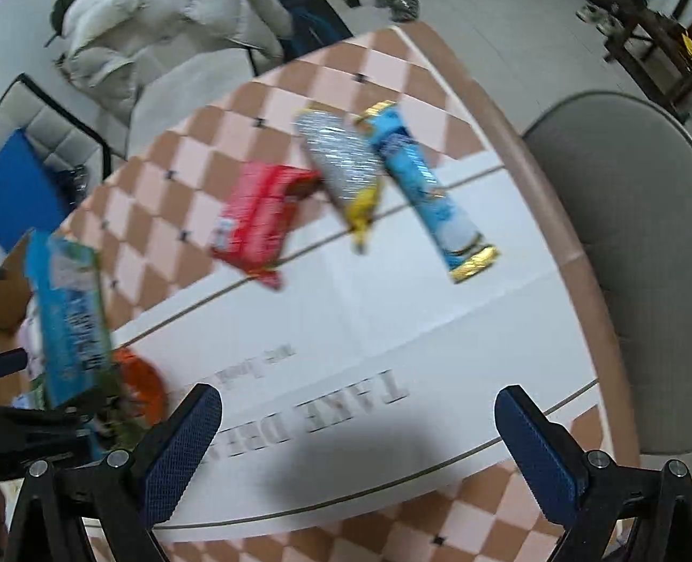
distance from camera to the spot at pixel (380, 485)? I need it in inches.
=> I'd estimate 10.2 inches.
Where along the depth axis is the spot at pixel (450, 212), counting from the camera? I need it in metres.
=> Around 0.261 metres.
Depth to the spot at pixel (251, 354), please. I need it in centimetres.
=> Depth: 29.3 centimetres.
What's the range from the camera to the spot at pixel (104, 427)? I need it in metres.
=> Its depth is about 0.239 metres.
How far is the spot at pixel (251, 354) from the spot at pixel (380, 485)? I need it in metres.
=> It's about 0.171 metres.
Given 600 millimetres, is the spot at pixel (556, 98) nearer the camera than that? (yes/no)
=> no
